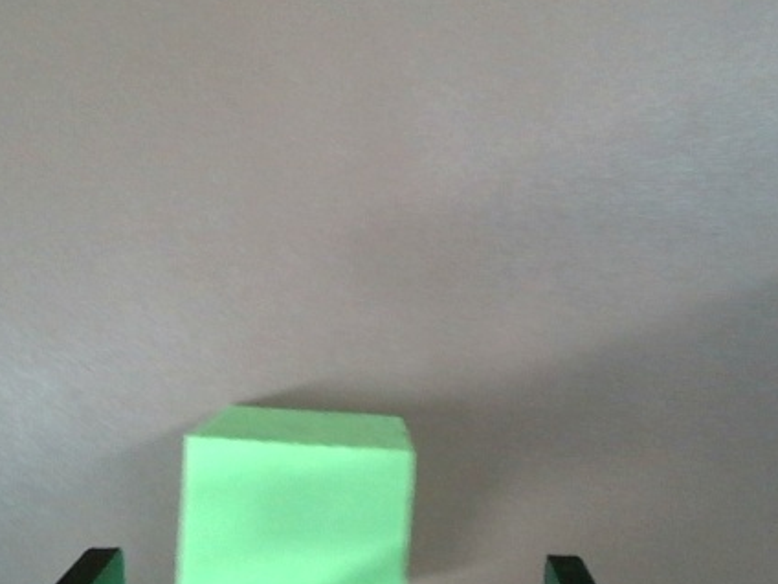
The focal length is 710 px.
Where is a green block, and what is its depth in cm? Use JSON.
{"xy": [294, 520], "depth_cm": 18.7}
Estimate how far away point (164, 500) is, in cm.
24.5
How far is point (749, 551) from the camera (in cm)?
25.3
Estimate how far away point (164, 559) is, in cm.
24.6
